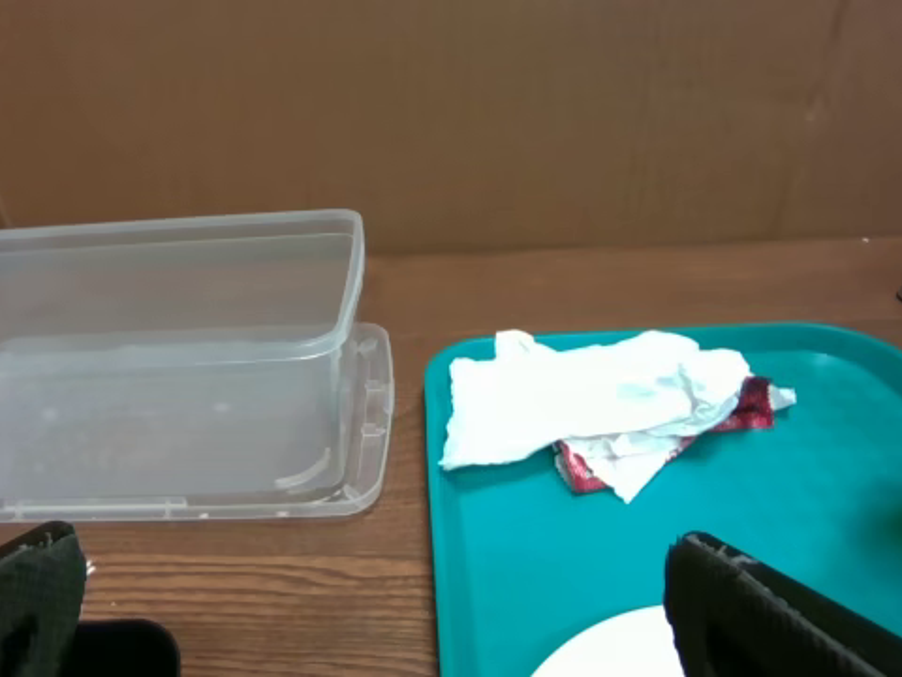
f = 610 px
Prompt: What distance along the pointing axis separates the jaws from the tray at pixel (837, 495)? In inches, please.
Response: Around 6.6 in.

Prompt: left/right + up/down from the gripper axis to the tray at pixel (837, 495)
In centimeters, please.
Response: Right by 23.0 cm and down by 13.1 cm.

